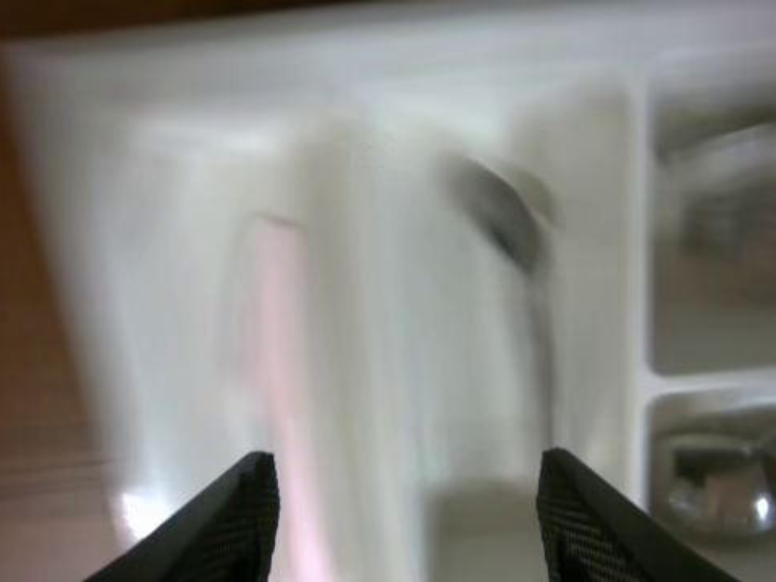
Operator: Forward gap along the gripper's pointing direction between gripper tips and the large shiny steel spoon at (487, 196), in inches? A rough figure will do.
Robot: 5 in.
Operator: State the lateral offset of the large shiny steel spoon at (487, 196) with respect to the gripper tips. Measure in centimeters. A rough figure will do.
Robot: Right: 3 cm.
